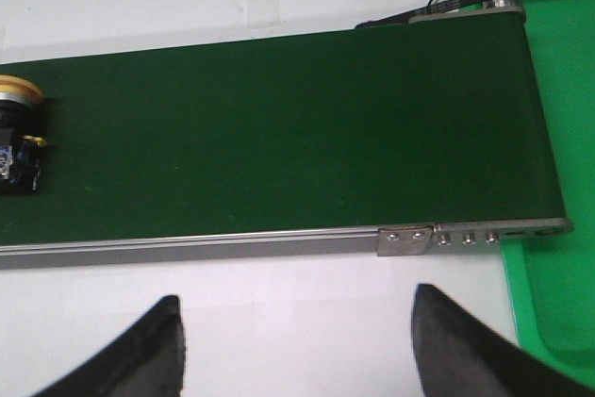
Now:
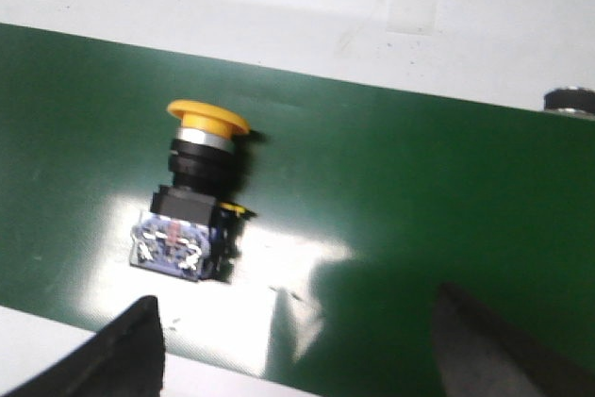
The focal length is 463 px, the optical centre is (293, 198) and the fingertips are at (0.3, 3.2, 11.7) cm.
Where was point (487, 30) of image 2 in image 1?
[316, 13]
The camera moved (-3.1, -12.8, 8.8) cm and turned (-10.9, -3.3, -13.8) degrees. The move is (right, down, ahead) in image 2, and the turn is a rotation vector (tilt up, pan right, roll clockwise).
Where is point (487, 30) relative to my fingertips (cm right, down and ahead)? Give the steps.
In image 1: (316, 13)
Lens distortion: small
Without the rotation = (316, 13) rotated by (10.9, 3.3, 13.8) degrees = (406, -84)
Parallax in y = -84 − 30 = -114 px
Pixels from centre = -84 − 198 = -282 px
Depth = (focal length × move down − pixels from centre × move ahead) / parallax = (463 × (-12.8) − (-282) × 8.8) / (-114) = (-5926.4 − (-2481.6)) / (-114) = -3444.8 / (-114) = 30.2 cm
Right of the camera = (x − centre x) × depth / focal length = (487 − 293) × 30.2 / 463 = 12.7 cm
Down from the camera = (y − centre y) × depth / focal length = (30 − 198) × 30.2 / 463 = -11.0 cm
From the fingertips = (right, down, depth) − fingertips = (12.7, -11.0, 30.2) − (0.3, 3.2, 11.7) = (12.4, -14.2, 18.5) cm
If I closed now, would that point be between the fingertips? no
